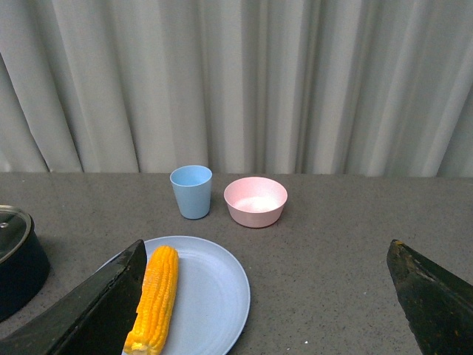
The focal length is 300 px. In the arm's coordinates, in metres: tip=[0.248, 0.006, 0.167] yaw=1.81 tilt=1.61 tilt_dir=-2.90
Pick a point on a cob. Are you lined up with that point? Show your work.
Cob: pixel (146, 336)
Spot straight below the gripper: below the image
Gap right in the image ≈ -0.111 m
Gap up in the image ≈ 0.120 m
Image right, in the arm's axes = (cos(yaw), sin(yaw)) = (cos(1.81), sin(1.81)) = (-0.237, 0.972)
Image up, in the arm's axes = (-sin(yaw), cos(yaw)) = (-0.972, -0.237)
Move = gap right × image right + gap up × image up = -0.111 × (-0.237, 0.972) + 0.120 × (-0.972, -0.237) = (-0.090, -0.136) m
Goal = tip + move = (0.248, 0.006) + (-0.090, -0.136) = (0.158, -0.130) m
Length of the move = √((-0.090)² + (-0.136)²) = 0.163 m
Lined up (within 0.02 m)? 0.163 ≥ 0.02, so no
